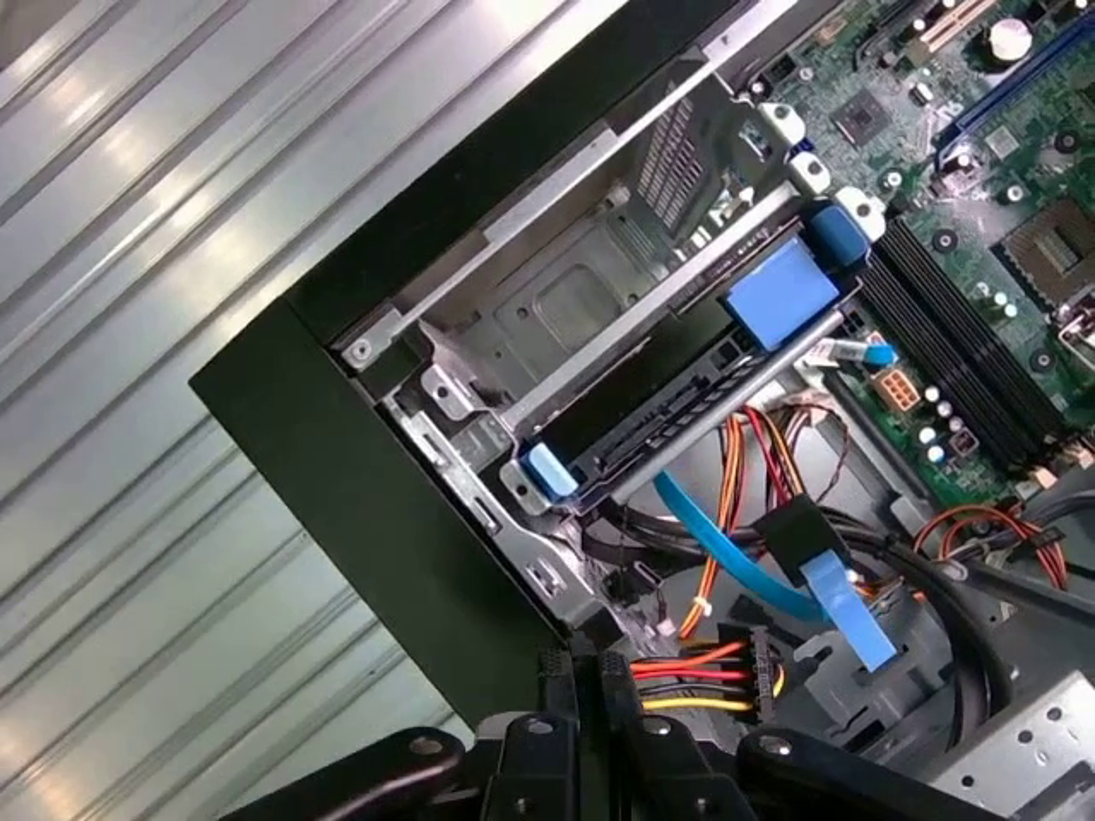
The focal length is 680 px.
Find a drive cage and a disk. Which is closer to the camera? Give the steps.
Drive cage: at (582, 308), depth ≈ 34.7 cm
Disk: at (685, 409), depth ≈ 20.2 cm
Comparison: 20.2 < 34.7
Answer: disk
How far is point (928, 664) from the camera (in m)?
0.33
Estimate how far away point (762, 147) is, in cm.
20.6
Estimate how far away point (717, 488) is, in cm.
34.1
